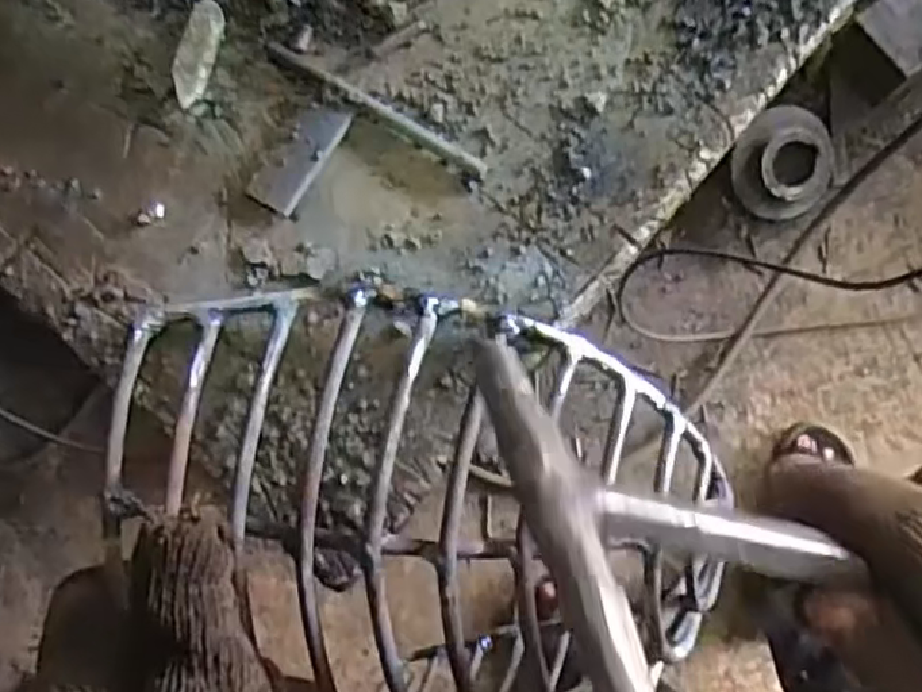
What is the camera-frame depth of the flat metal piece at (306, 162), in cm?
30.0
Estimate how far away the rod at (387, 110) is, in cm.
30.2
